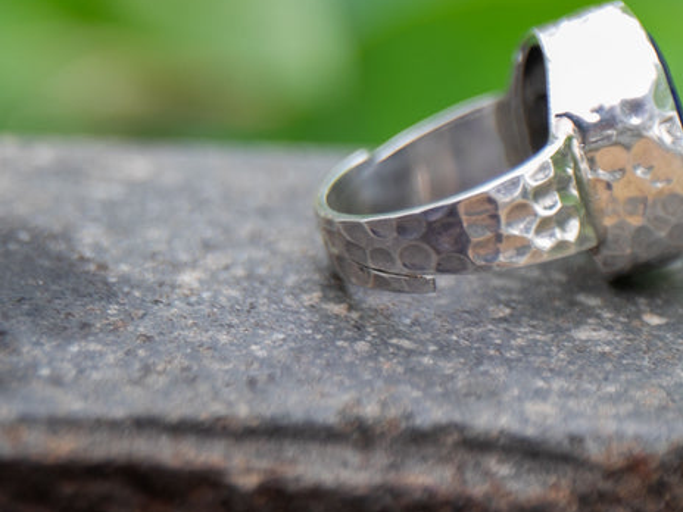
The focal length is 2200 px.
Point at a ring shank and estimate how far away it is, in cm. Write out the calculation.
Position in the image: (454, 202)
Endpoints: (323, 227), (577, 180)
Apparent size = sqrt((577 - 323)**2 + (227 - 180)**2) = 258 px
True size ~ 2.0 cm
Distance = focal length * true size / apparent size = 2200 * 2.0 / 258 = 17.1 cm
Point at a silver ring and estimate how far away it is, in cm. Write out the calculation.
Position in the image: (530, 171)
Endpoints: (326, 243), (682, 114)
Apparent size = sqrt((682 - 326)**2 + (243 - 114)**2) = 379 px
True size ~ 2.9 cm
Distance = focal length * true size / apparent size = 2200 * 2.9 / 379 = 16.8 cm
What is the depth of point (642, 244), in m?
0.168
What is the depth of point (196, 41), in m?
0.279
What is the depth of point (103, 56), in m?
0.281
